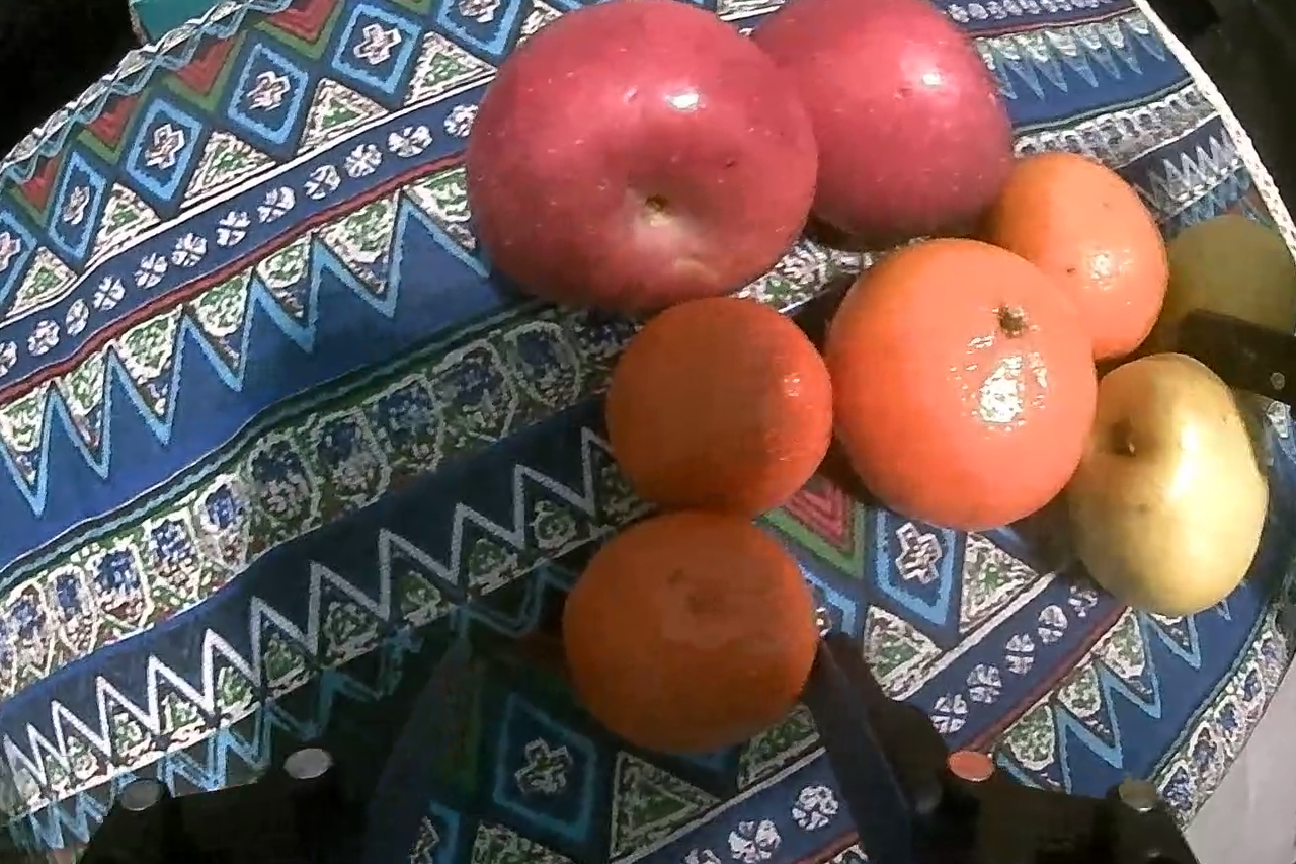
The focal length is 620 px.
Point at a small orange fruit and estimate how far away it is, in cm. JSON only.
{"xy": [691, 629], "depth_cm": 9.9}
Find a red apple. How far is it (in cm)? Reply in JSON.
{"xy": [640, 149], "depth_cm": 9.7}
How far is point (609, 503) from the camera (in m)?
0.14
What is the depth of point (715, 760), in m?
0.13
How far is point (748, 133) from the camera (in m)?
0.10
